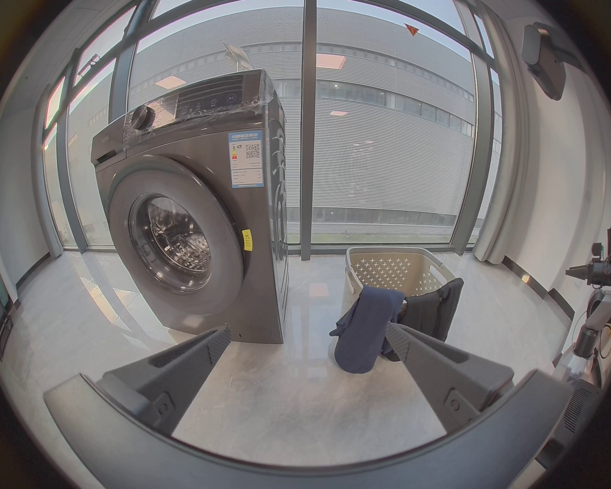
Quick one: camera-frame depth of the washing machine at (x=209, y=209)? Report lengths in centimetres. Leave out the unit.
30.1
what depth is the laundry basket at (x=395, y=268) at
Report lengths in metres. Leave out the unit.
0.657
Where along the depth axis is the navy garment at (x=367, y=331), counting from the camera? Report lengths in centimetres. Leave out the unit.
40.5
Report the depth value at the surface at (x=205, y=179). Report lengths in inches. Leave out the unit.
11.9
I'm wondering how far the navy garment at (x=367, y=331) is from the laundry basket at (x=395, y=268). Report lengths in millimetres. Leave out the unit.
361
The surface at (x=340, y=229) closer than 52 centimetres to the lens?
no
